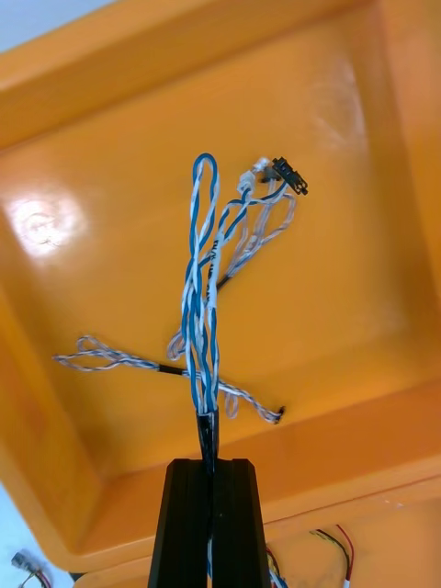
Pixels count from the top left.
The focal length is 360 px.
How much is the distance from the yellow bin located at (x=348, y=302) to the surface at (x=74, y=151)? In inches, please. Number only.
8.6
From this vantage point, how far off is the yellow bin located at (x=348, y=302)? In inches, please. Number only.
10.5
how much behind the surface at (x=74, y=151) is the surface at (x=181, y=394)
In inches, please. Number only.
1.8
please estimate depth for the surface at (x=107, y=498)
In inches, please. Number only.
11.5
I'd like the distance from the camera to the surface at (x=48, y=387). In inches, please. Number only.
11.2
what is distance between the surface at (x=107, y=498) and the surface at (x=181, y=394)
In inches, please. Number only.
4.2
